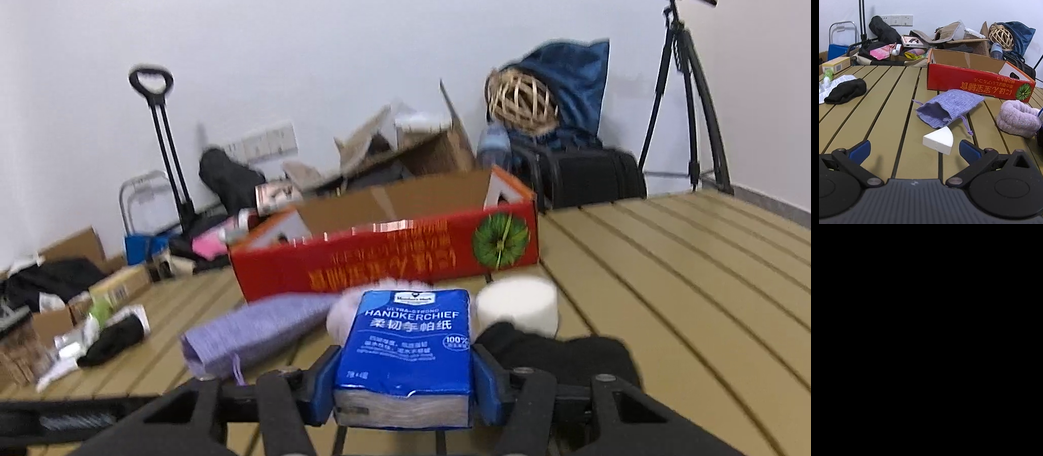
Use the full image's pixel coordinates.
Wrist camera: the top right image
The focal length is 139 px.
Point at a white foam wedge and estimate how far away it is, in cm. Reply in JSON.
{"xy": [938, 140], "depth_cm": 18.7}
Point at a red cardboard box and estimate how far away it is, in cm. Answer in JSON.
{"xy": [977, 79], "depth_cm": 31.9}
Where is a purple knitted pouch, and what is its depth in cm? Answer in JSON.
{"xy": [946, 109], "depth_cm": 20.9}
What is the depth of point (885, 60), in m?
0.60
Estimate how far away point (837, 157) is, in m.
0.08
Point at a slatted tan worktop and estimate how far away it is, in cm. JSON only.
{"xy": [886, 101], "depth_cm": 32.1}
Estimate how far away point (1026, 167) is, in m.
0.06
